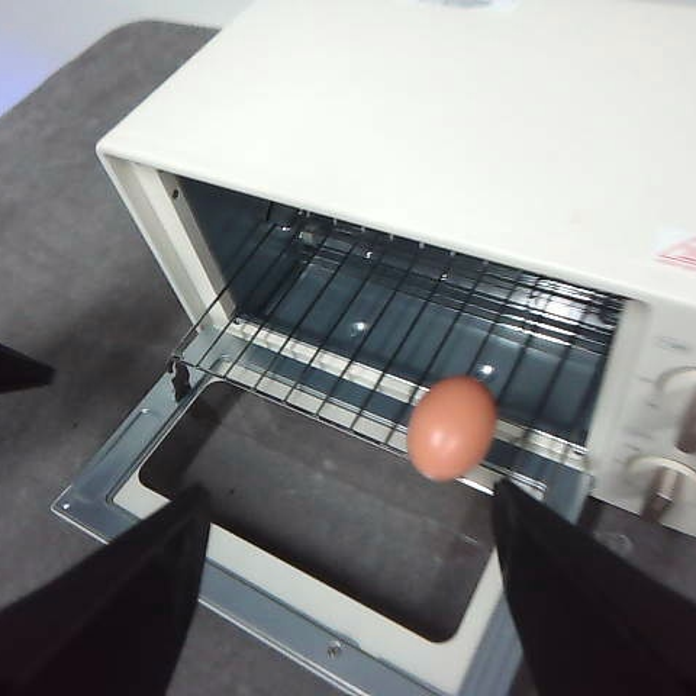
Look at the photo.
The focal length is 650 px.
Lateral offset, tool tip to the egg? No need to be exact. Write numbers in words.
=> five centimetres right
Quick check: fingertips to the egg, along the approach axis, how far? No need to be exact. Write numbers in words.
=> twenty centimetres
